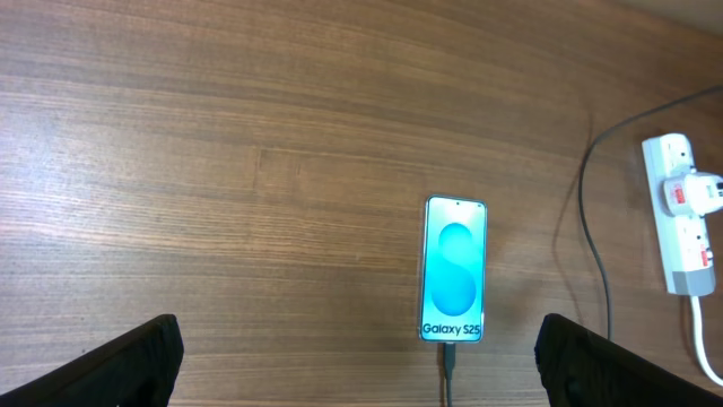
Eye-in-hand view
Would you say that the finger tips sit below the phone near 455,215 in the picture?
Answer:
Yes.
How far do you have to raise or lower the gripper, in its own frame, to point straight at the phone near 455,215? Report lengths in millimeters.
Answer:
The gripper should go 107mm down.
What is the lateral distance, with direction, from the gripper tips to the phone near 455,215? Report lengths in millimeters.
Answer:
Roughly 98mm right.
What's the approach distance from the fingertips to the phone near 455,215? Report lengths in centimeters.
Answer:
27.0cm in the pointing direction.
